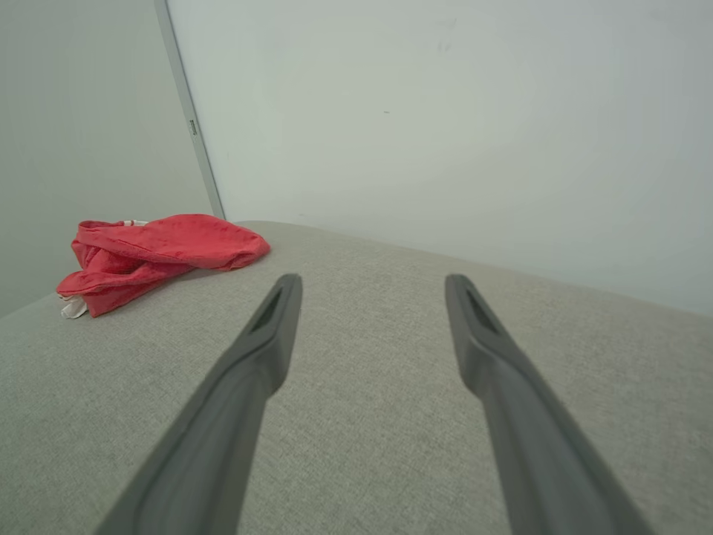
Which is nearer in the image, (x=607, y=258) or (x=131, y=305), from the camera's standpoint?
(x=131, y=305)

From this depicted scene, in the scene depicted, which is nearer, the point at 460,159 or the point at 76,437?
the point at 76,437

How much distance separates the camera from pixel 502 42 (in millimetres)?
478

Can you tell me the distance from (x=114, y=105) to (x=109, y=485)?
2.827 feet

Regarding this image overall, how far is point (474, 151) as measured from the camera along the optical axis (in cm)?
56.1

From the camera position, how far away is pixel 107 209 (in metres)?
0.854

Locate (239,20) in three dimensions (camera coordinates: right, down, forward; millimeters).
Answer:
(-244, -515, 743)

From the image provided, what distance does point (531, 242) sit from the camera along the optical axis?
564 mm

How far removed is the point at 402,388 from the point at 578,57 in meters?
0.462

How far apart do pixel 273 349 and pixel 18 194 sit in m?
0.927

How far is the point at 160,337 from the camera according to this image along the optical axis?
0.350m

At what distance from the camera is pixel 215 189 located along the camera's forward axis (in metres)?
1.056

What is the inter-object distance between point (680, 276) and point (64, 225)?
1130mm

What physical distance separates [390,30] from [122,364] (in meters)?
0.584

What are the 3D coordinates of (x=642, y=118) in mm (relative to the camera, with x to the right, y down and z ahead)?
(350, -182, 417)

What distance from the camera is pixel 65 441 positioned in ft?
0.861

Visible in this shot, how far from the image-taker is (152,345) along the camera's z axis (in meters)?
0.341

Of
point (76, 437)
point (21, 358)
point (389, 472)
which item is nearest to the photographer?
point (389, 472)

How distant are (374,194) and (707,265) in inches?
20.61

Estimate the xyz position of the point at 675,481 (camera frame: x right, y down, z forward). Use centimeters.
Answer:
(17.0, 11.4, 17.9)

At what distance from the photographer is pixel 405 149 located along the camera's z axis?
2.077 feet

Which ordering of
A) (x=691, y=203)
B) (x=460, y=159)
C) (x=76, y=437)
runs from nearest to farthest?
1. (x=76, y=437)
2. (x=691, y=203)
3. (x=460, y=159)

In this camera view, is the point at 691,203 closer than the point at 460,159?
Yes
